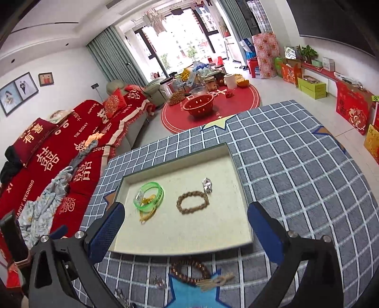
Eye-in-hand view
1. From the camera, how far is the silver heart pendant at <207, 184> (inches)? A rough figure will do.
It's 11in away.
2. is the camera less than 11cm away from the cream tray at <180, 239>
Nope.
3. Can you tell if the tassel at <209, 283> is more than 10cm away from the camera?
Yep.
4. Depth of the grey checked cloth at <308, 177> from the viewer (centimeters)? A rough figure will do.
The camera is 19cm from the grey checked cloth at <308, 177>.
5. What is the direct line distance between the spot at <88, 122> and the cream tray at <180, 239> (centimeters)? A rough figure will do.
That's roughly 206cm.
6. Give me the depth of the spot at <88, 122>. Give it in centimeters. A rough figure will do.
I'd say 164cm.
